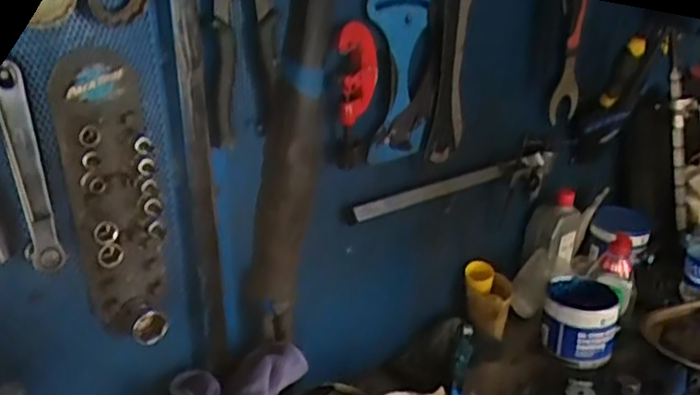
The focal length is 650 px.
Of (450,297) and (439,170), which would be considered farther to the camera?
(450,297)

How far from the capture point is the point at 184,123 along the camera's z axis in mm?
577

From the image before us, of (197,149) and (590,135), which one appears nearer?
(197,149)

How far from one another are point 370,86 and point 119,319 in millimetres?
344

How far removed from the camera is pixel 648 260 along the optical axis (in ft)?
3.842

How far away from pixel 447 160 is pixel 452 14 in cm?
19.6

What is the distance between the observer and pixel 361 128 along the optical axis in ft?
2.345

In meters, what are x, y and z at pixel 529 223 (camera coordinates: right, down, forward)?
(0.296, 0.043, 1.075)

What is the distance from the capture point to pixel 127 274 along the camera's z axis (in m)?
0.593

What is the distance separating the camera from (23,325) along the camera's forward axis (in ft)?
1.828

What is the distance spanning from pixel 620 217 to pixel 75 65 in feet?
3.302

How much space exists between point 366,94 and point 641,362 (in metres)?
0.571

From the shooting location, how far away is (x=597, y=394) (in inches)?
34.00

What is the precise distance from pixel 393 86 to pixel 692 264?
0.623 metres

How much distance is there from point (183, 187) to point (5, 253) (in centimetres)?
16.2

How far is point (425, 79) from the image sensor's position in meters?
0.770

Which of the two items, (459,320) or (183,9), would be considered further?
(459,320)

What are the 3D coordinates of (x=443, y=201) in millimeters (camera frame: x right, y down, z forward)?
(129, 6, 906)

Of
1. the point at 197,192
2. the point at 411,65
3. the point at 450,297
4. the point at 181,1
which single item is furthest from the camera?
the point at 450,297

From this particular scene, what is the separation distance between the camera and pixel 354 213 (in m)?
0.748

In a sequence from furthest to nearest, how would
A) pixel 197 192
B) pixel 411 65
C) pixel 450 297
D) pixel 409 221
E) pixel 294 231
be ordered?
pixel 450 297 → pixel 409 221 → pixel 411 65 → pixel 197 192 → pixel 294 231

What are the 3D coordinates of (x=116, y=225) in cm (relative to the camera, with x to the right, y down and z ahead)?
(-20.2, 2.4, 56.6)

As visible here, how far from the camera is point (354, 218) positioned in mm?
748
